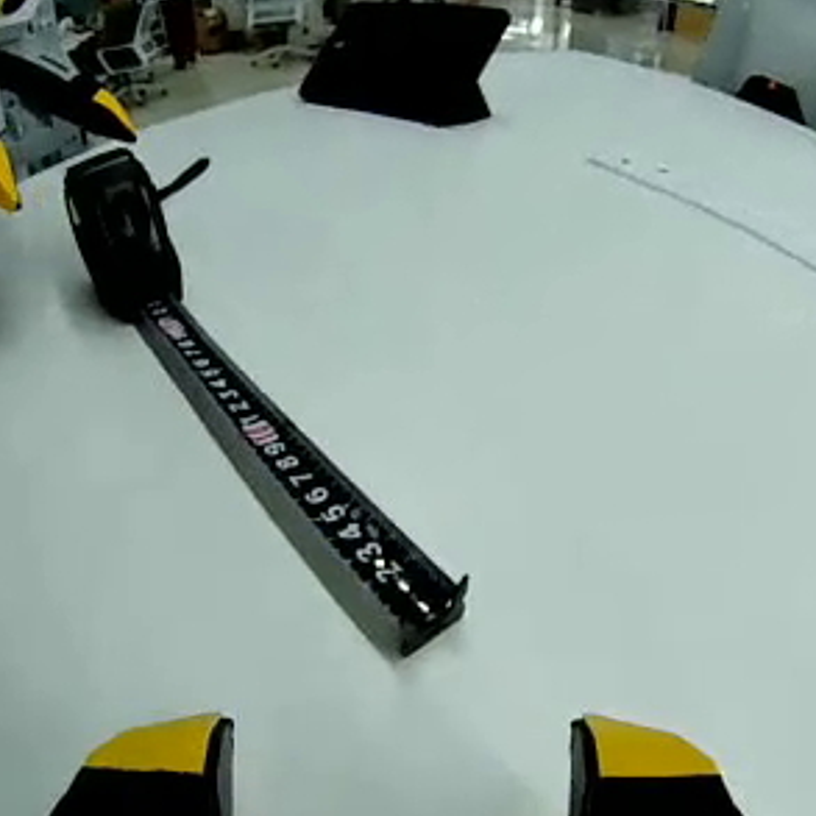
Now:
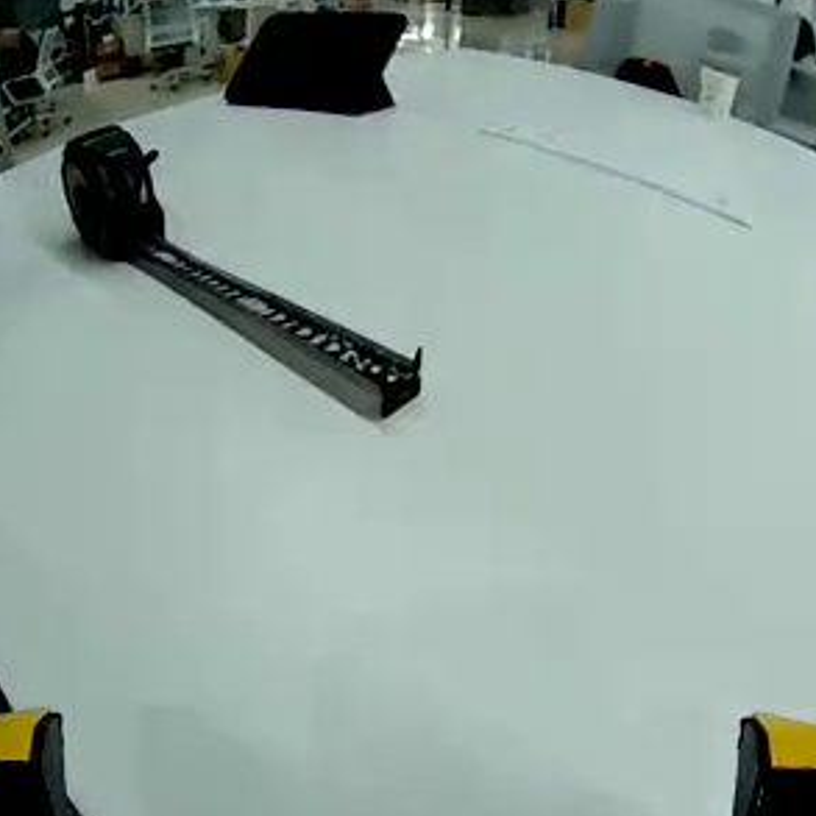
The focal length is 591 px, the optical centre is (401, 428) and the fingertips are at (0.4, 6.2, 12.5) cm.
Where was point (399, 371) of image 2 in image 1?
[435, 595]
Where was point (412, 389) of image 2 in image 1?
[449, 616]
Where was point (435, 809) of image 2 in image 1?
out of view
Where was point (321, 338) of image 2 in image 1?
[338, 512]
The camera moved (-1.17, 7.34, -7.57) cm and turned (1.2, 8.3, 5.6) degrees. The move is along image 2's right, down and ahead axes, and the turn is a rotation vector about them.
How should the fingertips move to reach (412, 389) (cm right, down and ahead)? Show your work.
In image 1: (449, 616)
Lens distortion: small
Without the rotation = (449, 616) rotated by (-1.2, -8.3, -5.6) degrees = (382, 628)
Shift in y = 628 − 389 = 239 px
Pixels from centre = 628 − 428 = 200 px
Depth = (focal length × move down − pixels from centre × move ahead) ÷ shift = (591 × 7.34 − 200 × (-7.57)) ÷ 239 = (4337.94 − (-1514)) ÷ 239 = 5851.94 ÷ 239 = 24.5 cm
Right of the camera = (x − centre x) × depth ÷ focal length = (412 − 401) × 24.5 ÷ 591 = 0.5 cm
Down from the camera = (y − centre y) × depth ÷ focal length = (389 − 428) × 24.5 ÷ 591 = -1.6 cm
Offset = (right, down, depth) − fingertips = (0.5, -1.6, 24.5) − (0.4, 6.2, 12.5) = (0.1, -7.8, 12.0) cm
Between the fingers? no
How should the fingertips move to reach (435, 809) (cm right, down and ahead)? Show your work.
In image 1: out of view, so can't triangulate
Estimated depth ≈ 14.1 cm
Right of the camera ≈ 1.0 cm
Down from the camera ≈ 10.7 cm
Offset = (right, down, depth) − fingertips = (1.0, 10.7, 14.1) − (0.4, 6.2, 12.5) = (0.6, 4.5, 1.6) cm
Between the fingers? no
